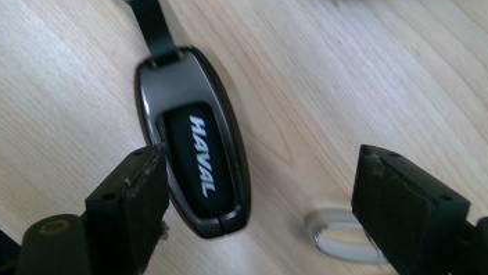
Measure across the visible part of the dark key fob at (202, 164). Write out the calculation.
Real size ≈ 8.0 cm
Edge pixels: (169, 64), (225, 234)
Apparent size = sqrt((225 - 169)^2 + (234 - 64)^2) = 179 px
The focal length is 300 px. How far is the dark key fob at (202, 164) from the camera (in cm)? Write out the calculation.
Depth = focal length * real size / apparent size = 300 * 8.0 / 179 = 13.4 cm
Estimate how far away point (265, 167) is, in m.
0.154
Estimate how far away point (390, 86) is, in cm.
14.7
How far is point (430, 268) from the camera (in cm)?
7.0
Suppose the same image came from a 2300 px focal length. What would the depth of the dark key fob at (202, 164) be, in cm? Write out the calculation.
Depth = focal length * real size / apparent size = 2300 * 8.0 / 179 = 102.8 cm
